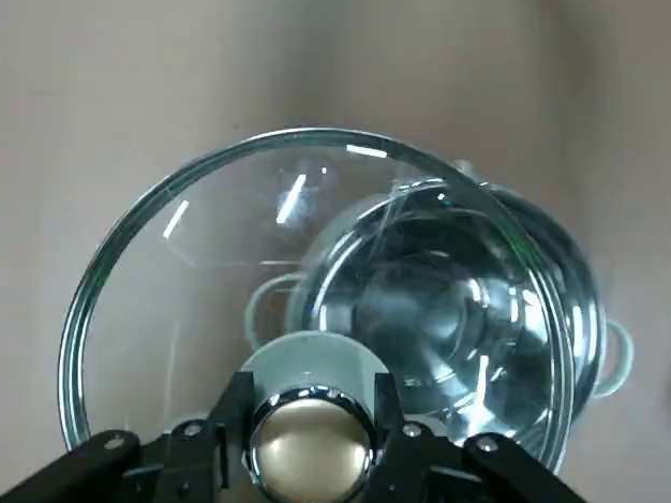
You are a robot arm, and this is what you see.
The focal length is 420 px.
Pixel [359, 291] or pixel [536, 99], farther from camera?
pixel [536, 99]

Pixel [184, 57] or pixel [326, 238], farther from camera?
pixel [184, 57]

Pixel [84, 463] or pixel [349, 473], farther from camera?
pixel [349, 473]

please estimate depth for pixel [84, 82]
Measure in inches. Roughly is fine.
16

